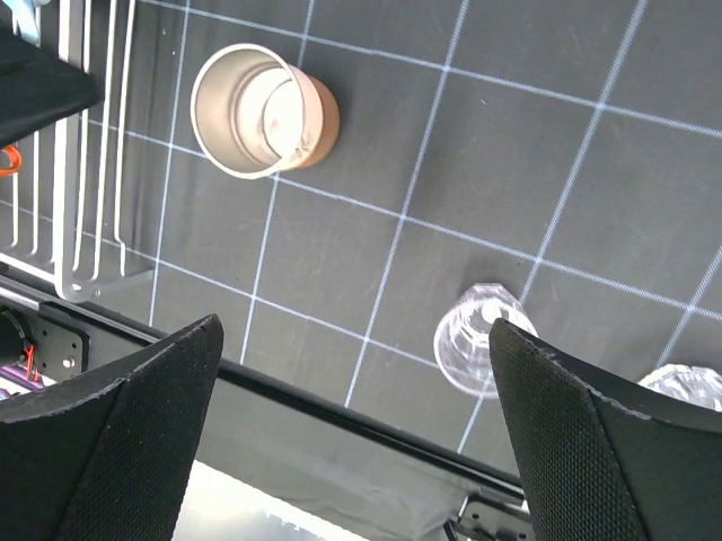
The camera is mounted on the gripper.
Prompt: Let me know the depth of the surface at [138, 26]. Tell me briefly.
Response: The surface at [138, 26] sits 0.363 m from the camera.

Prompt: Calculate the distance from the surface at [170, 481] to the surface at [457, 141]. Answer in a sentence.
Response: As the crow flies, the surface at [170, 481] to the surface at [457, 141] is 0.277 m.

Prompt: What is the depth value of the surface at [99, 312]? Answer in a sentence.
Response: From where the picture was taken, the surface at [99, 312] is about 0.456 m away.

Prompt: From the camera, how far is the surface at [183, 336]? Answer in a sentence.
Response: Looking through the camera, the surface at [183, 336] is about 0.117 m away.

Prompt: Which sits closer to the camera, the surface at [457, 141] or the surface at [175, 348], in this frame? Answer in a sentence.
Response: In the comparison between the surface at [457, 141] and the surface at [175, 348], the closer to the camera is the surface at [175, 348].

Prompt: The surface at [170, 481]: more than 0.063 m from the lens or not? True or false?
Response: true

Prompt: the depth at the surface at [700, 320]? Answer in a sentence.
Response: The surface at [700, 320] appears at a camera distance of 0.298 m.

